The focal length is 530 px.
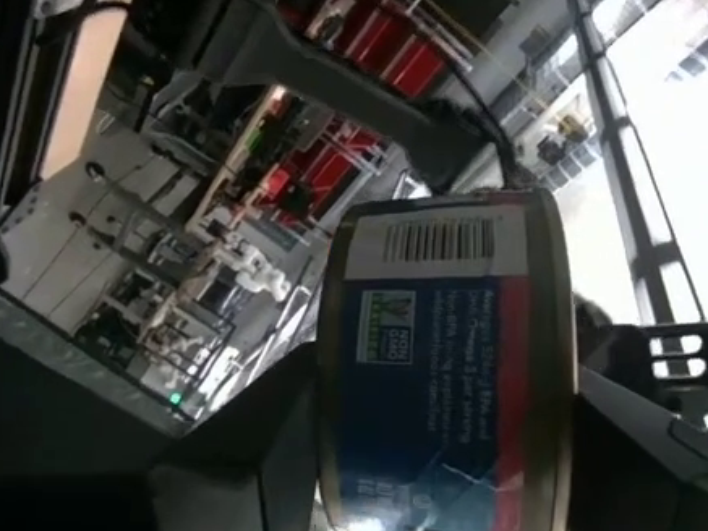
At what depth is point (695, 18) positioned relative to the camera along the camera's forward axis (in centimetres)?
316.8

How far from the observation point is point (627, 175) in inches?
88.09

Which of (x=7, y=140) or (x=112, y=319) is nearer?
(x=7, y=140)

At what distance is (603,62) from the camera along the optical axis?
3.081m

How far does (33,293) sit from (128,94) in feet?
7.533

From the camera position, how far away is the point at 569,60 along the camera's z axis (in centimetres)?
365.2

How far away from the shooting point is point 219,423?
0.230 ft

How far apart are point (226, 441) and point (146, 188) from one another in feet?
12.392

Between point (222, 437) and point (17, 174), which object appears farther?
point (17, 174)

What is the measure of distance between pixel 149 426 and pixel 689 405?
1.307 metres

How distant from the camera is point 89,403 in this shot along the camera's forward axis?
1.246m

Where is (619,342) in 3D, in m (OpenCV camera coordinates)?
(0.095, 0.027, 0.181)

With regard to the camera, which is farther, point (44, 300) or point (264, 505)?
point (44, 300)

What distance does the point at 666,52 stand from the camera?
326.2cm

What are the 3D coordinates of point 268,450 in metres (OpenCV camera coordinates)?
(-0.010, 0.022, 0.063)

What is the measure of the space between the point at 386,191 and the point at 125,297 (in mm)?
2369

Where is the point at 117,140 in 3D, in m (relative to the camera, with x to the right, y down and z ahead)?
(-1.427, -0.759, 3.271)

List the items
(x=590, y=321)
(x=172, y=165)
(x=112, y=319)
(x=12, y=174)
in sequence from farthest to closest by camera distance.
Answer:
(x=112, y=319) → (x=172, y=165) → (x=12, y=174) → (x=590, y=321)

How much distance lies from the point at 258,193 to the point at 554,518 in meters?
3.843

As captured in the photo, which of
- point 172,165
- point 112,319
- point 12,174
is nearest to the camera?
point 12,174

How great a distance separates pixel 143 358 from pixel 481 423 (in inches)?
187.20

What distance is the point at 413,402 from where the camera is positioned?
8.3cm

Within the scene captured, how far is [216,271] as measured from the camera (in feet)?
11.598
